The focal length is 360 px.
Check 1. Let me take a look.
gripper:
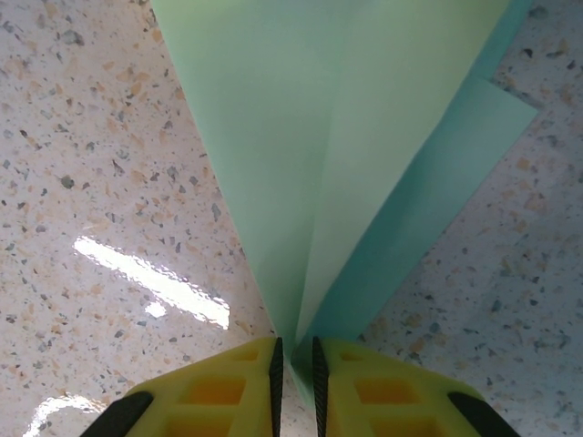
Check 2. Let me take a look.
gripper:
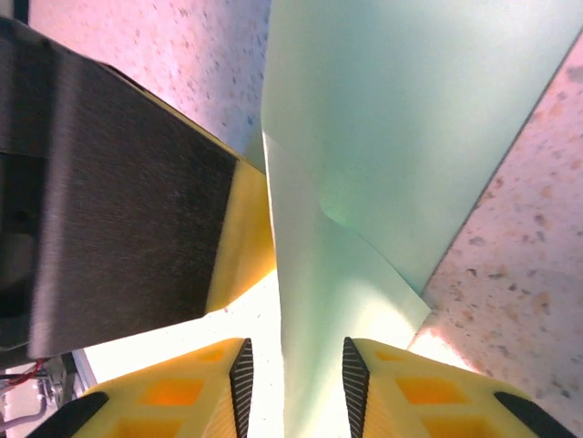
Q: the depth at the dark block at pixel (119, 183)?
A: 6.6 cm
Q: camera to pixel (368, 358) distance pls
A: 7.6 cm
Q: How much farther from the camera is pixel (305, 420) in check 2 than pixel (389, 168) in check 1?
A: 5.1 cm
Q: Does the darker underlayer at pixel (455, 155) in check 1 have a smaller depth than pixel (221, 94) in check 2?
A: Yes
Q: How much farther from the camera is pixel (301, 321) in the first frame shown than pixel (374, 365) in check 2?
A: 2.2 cm
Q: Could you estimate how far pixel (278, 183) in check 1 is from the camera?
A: 8.8 cm
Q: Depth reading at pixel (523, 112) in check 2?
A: 8.5 cm
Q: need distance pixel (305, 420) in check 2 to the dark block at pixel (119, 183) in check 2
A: 11.3 cm
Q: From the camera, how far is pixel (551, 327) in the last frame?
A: 8.2 cm
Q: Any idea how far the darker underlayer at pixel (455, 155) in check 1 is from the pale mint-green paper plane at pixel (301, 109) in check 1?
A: 3.8 cm
